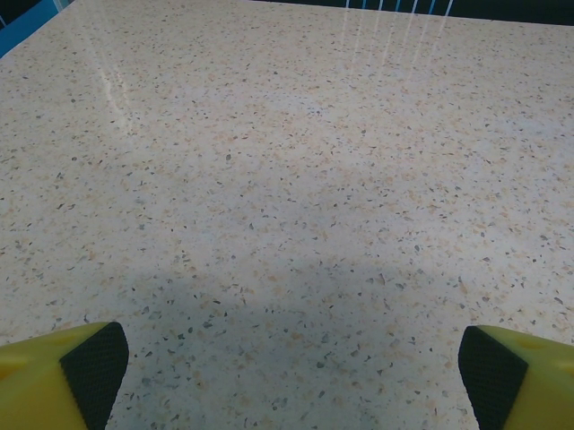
(1) Q: distance between point <436, 348> and point <308, 110> in millimetres? Tell me briefly.
Solution: It's about 179 millimeters.
(2) Q: distance between point <268, 201> and point <256, 45> in millimetres? Tell me briefly.
Solution: It's about 185 millimeters.
(3) Q: distance between point <350, 228> and point <82, 169> in millimetres? Tell me briefly.
Solution: It's about 171 millimeters.
